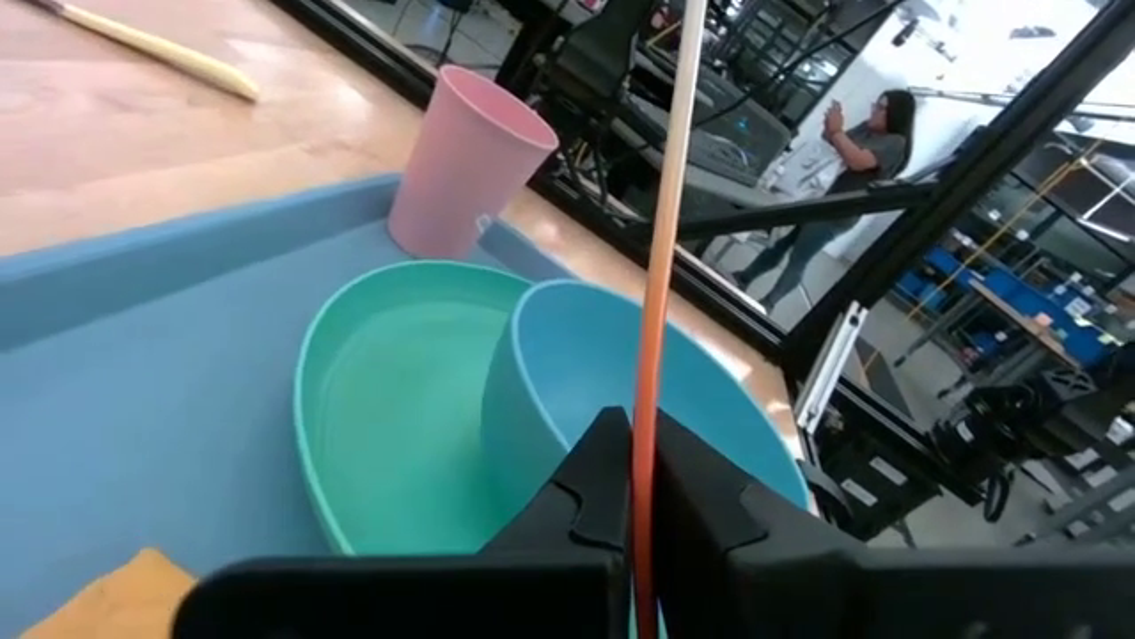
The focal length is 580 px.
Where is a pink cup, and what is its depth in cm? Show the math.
Location: (465, 160)
Edge pixels: (414, 153), (519, 190)
Size in the image = √((519 − 414)² + (190 − 153)²) = 111 px
Actual size ≈ 6.7 cm
Distance = focal length × actual size ÷ size in the image = 580 × 6.7 ÷ 111 = 35.0 cm
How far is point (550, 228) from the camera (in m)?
0.573
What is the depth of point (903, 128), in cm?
319.3
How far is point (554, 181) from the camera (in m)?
0.624
